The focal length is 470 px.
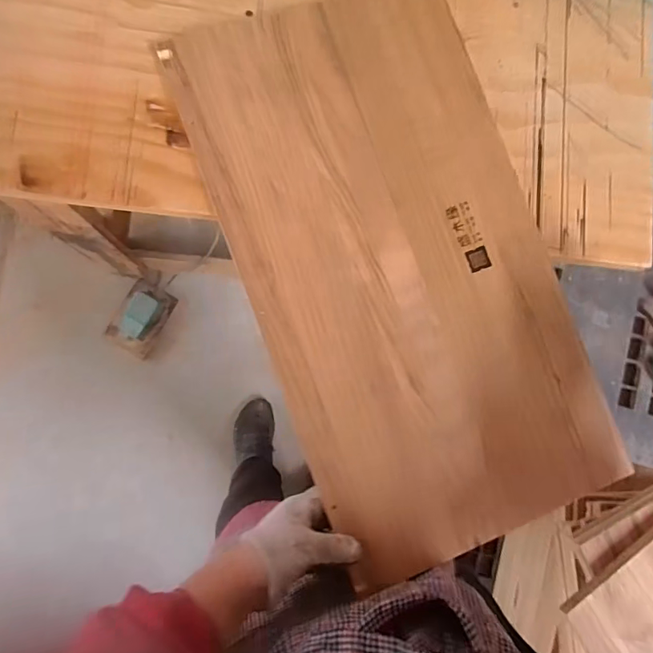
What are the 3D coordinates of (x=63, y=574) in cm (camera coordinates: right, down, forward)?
(-60.4, 56.9, 108.2)

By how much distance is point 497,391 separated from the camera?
46.2 centimetres

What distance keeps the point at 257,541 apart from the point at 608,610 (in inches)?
23.01

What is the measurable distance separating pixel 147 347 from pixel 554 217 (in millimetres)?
993

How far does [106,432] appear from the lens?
46.65 inches

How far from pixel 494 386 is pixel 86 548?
108.0cm

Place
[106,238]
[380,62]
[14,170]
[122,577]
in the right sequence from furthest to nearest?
1. [122,577]
2. [106,238]
3. [380,62]
4. [14,170]

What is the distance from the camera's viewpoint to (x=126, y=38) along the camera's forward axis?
1.499ft

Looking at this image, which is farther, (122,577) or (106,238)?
(122,577)

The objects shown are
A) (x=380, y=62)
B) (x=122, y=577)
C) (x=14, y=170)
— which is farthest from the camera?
(x=122, y=577)

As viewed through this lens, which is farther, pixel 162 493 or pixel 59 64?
pixel 162 493

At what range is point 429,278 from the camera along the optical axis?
463 mm

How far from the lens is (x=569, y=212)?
0.504 metres

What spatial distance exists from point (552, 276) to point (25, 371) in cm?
120.7

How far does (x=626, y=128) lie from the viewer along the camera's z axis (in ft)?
1.691

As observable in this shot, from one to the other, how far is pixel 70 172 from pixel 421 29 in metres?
0.374

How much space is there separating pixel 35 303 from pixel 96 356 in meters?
0.199

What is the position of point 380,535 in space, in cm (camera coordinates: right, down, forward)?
(4.9, 19.1, 42.9)

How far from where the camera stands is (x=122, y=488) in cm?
116.0

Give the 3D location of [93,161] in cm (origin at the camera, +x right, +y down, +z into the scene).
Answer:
(-21.8, -15.4, 44.0)

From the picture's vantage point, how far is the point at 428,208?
469 mm

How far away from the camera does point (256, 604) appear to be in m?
0.379

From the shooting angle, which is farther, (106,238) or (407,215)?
(106,238)
